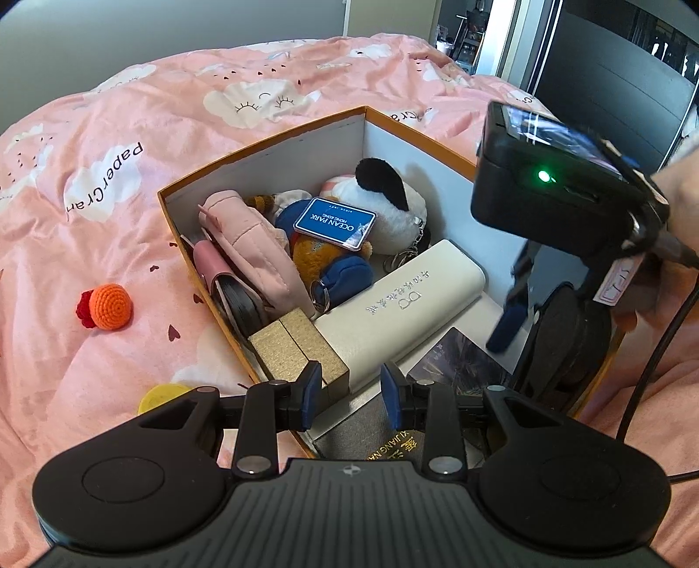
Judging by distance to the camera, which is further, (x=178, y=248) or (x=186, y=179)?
(x=178, y=248)

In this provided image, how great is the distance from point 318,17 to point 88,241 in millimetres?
1845

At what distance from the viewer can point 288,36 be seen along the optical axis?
1392mm

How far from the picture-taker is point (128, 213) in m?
0.33

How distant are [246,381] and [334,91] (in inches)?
22.34

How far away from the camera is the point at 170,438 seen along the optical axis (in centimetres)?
6.2

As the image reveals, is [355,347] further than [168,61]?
No

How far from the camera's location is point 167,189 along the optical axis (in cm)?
21.1

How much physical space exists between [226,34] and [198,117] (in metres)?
1.42

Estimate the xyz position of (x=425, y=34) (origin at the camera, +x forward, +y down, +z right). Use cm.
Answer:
(169.9, -178.5, 51.4)

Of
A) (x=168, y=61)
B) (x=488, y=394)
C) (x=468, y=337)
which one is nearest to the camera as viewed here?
(x=488, y=394)

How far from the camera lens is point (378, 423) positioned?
0.661 feet

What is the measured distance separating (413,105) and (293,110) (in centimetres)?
23.1

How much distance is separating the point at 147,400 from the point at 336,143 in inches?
10.69

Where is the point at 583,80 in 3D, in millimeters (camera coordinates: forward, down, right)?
(1081, -1082, 1189)

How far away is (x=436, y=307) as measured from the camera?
0.25 meters

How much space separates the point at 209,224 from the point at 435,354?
0.20 m

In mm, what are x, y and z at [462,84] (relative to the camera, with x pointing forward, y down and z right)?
(647, -507, 273)

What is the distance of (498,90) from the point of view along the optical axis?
2.240 feet

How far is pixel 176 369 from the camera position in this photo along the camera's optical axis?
8.60 inches

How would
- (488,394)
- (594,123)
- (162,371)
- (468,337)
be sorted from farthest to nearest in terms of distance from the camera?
(594,123), (468,337), (162,371), (488,394)

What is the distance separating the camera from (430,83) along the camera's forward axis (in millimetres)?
615

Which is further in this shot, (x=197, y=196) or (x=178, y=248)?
(x=178, y=248)
